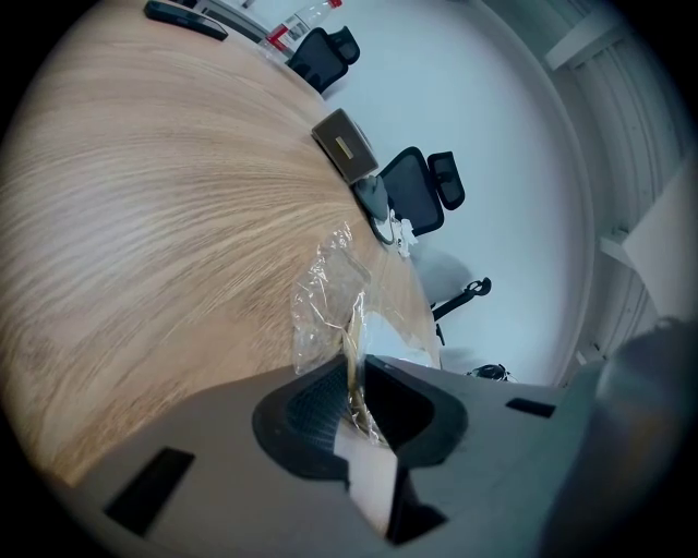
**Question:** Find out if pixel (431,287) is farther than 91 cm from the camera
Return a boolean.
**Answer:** true

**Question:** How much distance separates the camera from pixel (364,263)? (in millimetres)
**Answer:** approximately 228 mm

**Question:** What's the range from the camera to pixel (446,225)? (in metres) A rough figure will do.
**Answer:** approximately 1.26 m

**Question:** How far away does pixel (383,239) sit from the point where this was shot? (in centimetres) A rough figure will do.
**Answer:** approximately 33 cm

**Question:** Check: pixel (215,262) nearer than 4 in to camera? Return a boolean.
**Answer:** true

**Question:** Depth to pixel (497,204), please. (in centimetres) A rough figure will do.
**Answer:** approximately 104 cm

